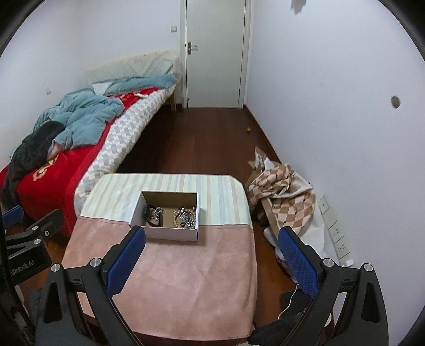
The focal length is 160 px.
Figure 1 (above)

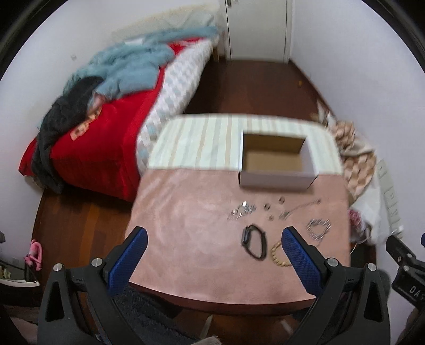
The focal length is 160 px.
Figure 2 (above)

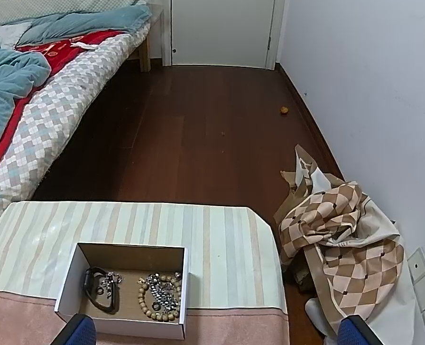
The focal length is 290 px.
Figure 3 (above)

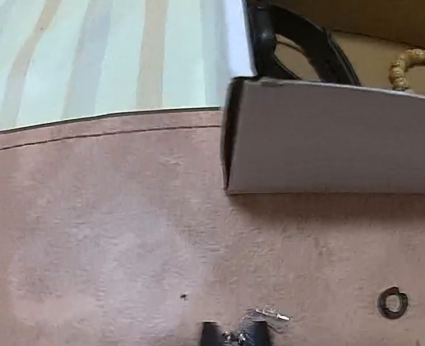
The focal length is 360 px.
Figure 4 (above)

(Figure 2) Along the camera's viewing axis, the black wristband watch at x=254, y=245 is 32.6cm out.
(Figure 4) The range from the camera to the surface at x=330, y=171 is 13.4cm.
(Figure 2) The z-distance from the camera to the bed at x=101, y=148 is 47.8cm.
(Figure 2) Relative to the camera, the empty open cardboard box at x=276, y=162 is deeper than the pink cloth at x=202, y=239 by 7.5cm.
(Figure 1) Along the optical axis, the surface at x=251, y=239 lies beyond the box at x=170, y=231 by 6.2cm.
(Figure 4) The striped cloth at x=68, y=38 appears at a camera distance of 20.1cm.
